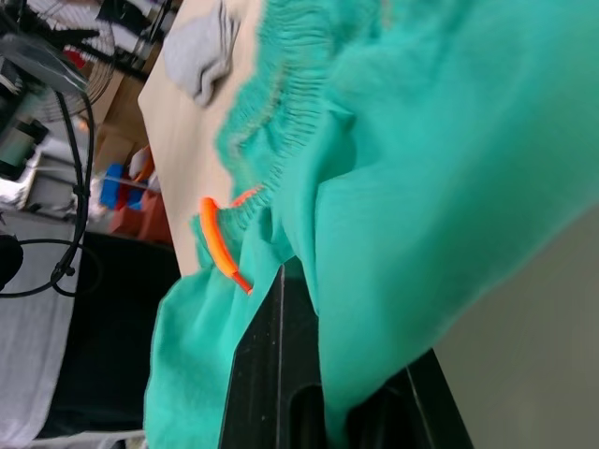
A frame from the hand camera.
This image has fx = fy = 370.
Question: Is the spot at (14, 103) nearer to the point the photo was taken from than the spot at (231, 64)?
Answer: Yes.

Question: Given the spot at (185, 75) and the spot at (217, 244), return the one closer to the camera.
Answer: The spot at (217, 244).

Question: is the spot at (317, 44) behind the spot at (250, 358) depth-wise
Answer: Yes.

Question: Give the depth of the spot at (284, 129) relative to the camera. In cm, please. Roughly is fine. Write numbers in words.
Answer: Sixteen centimetres.

